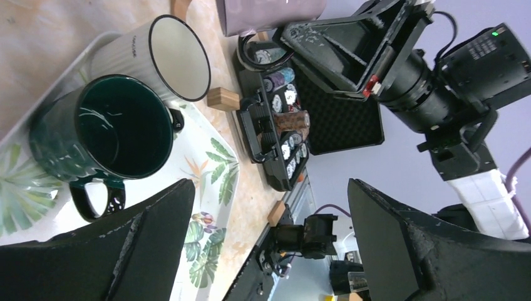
[request] Would pushing the glossy dark-green ceramic mug toward the gripper mean moving it rightward in the camera's view?
[reply] Yes
[request] If this photo were printed as a transparency, would the glossy dark-green ceramic mug appear on the right or left when viewed face-down?
[reply] Right
[request] If you stood beside the camera facing the same way as the lens, which side is the leaf-print tray at (39, 216) on, right or left?
[reply] Left
